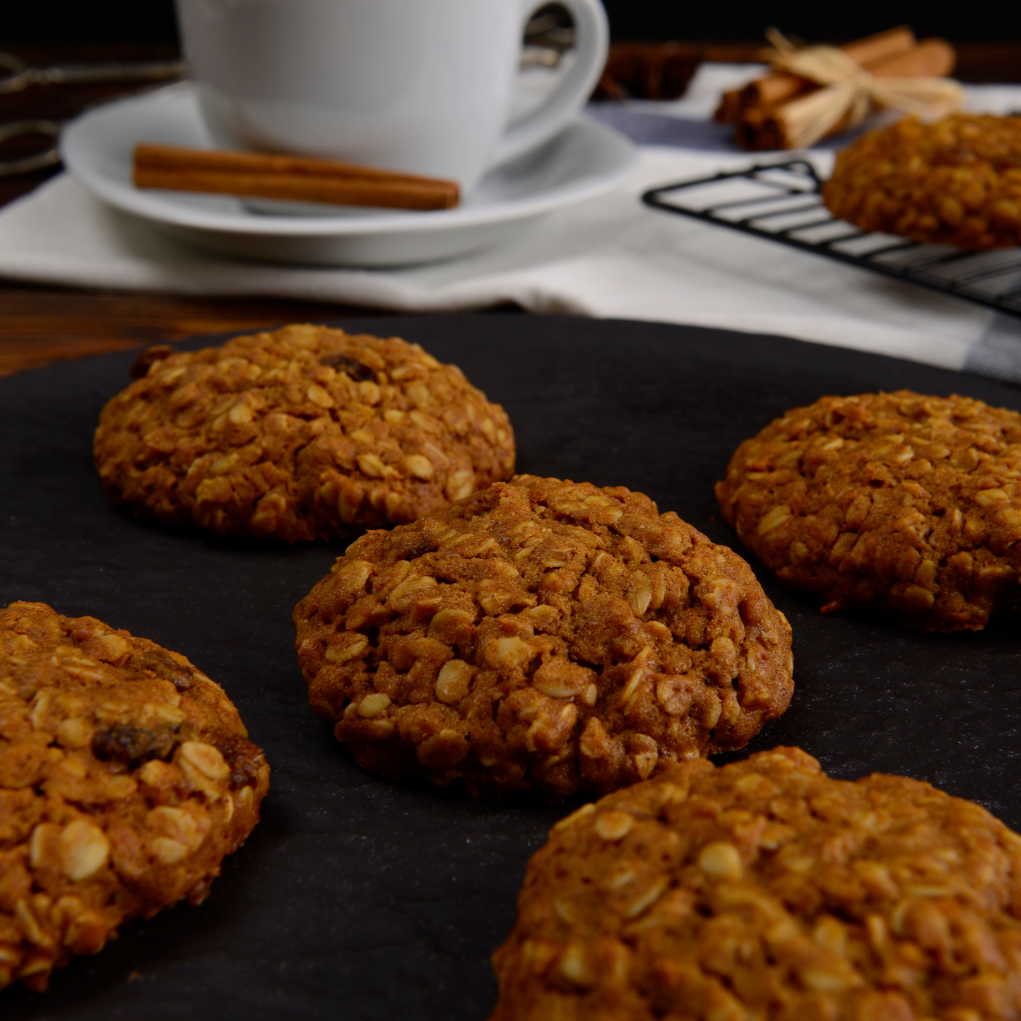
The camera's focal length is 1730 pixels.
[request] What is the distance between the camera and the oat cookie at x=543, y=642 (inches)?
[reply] Roughly 11.1 in.
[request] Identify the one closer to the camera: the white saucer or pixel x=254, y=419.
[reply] Pixel x=254, y=419.
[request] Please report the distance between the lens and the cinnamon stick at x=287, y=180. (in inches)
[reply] Roughly 16.1 in.
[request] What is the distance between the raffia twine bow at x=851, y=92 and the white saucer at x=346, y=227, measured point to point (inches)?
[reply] Roughly 8.2 in.
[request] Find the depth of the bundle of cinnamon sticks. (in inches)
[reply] Roughly 21.3 in.
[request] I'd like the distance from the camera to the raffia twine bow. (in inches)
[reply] Roughly 21.1 in.
